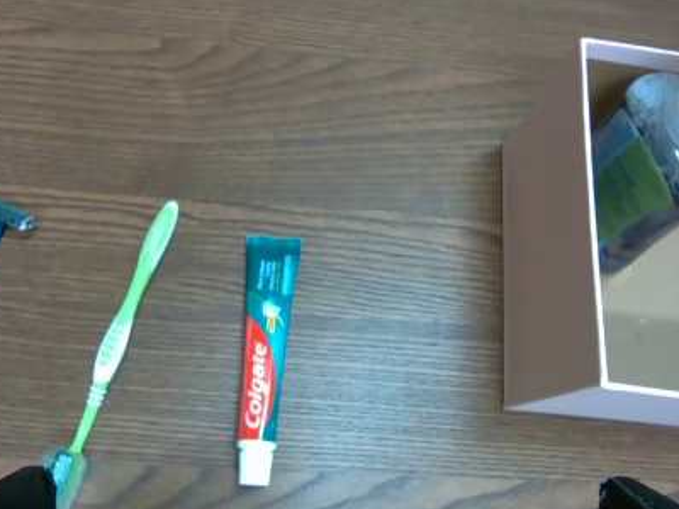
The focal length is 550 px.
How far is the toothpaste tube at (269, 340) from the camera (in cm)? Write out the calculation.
Real size ≈ 14.4 cm
Opposite edges: (262, 486), (274, 237)
Apparent size = √((274 − 262)² + (486 − 237)²) = 249 px
Distance = focal length × real size / apparent size = 550 × 14.4 / 249 = 31.8 cm
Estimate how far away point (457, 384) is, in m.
0.331
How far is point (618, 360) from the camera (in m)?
0.347
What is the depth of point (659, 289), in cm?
36.5
